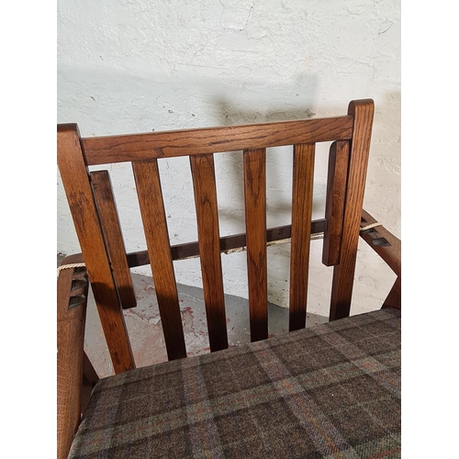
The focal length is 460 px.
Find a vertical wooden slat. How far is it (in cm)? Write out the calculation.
Location: (92, 245)
Opposite edges: (62, 126), (125, 370)
Apparent size = sqrt((125 - 62)^2 + (370 - 126)^2) = 252 px
Physical size ≈ 45.6 cm
Distance = focal length * physical size / apparent size = 460 * 45.6 / 252 = 83.2 cm
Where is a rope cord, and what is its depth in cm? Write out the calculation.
Location: (241, 249)
Opposite edges: (60, 271), (379, 224)
Apparent size = sqrt((379 - 60)^2 + (271 - 224)^2) = 322 px
Physical size ≈ 68.1 cm
Distance = focal length * physical size / apparent size = 460 * 68.1 / 322 = 97.3 cm
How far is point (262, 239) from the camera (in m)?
0.90
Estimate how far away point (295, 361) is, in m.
0.84
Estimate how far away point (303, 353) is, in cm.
85.2
